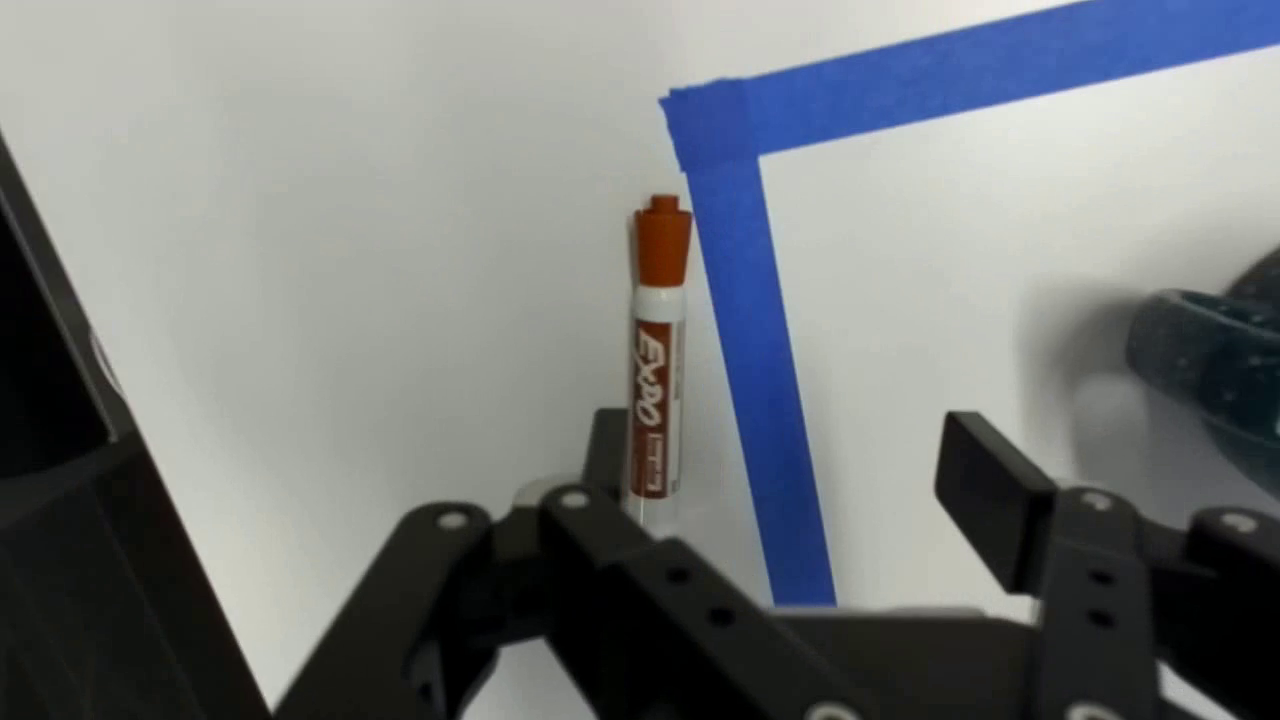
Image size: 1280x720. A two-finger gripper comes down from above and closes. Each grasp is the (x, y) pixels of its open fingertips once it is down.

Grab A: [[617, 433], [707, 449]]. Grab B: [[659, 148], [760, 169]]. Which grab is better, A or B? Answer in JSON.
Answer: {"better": "A", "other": "misses"}

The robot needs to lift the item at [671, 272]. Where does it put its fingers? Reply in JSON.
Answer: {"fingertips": [[564, 274], [761, 319]]}

